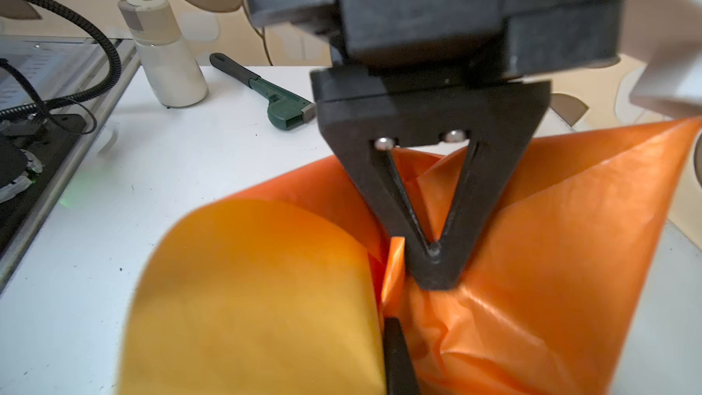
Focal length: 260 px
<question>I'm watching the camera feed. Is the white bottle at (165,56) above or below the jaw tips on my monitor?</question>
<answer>above</answer>
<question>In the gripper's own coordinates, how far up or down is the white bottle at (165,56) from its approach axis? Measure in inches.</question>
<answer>up 3.1 inches</answer>
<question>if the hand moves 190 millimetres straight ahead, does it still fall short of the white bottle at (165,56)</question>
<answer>yep</answer>
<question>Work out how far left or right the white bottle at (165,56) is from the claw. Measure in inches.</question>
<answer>left 10.3 inches</answer>
